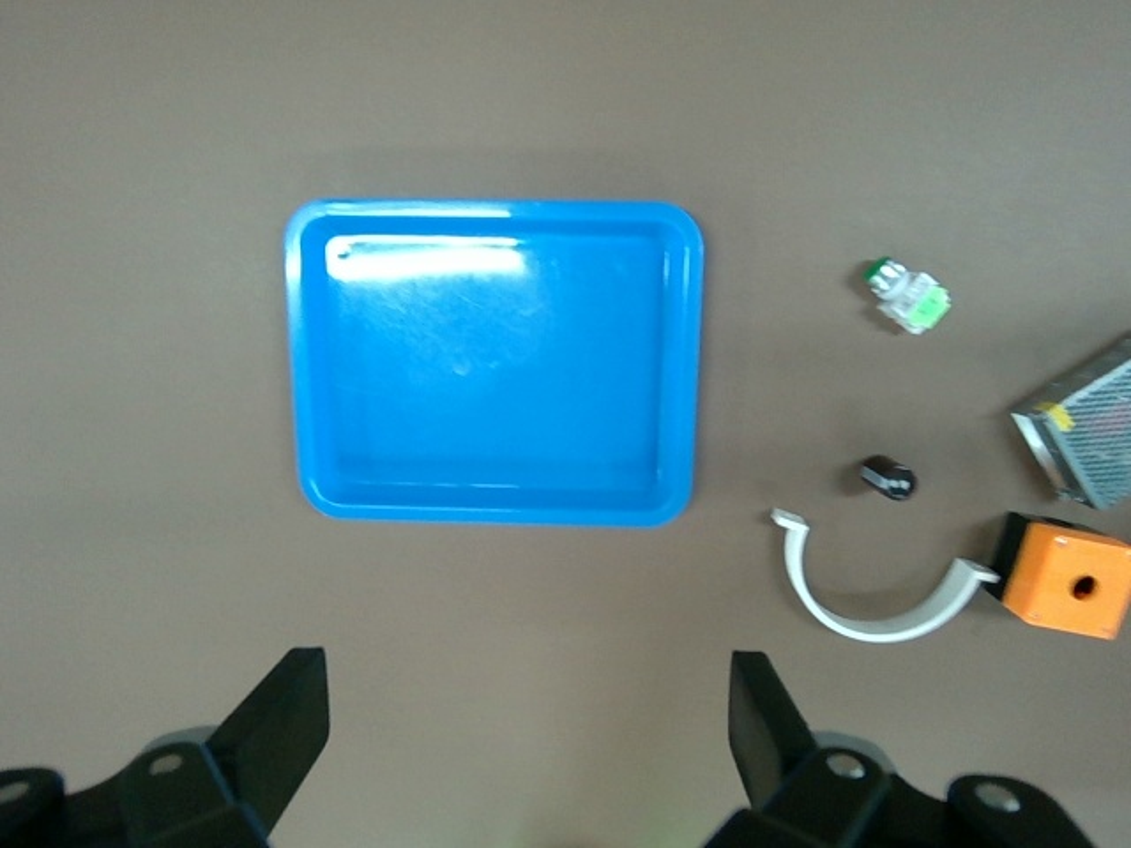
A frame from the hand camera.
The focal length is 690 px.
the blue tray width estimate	0.338m.
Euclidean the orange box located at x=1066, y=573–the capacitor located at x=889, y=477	0.157m.
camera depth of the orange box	0.541m.
